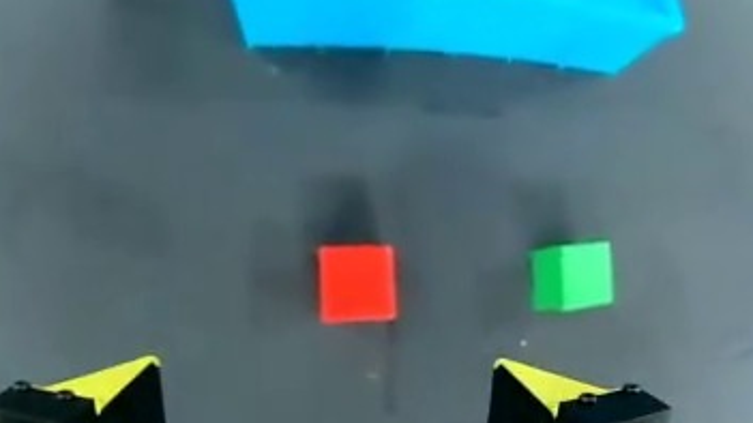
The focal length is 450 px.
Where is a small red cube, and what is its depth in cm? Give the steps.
Location: (357, 273)
Endpoints: (356, 244), (359, 320)
Apparent size = sqrt((359 - 356)^2 + (320 - 244)^2) = 76 px
Actual size: about 3.0 cm
Depth = focal length * actual size / apparent size = 450 * 3.0 / 76 = 17.8 cm
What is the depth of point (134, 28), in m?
0.23
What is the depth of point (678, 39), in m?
0.24
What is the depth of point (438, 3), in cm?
18.0
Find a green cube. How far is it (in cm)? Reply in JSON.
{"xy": [571, 275], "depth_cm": 18.3}
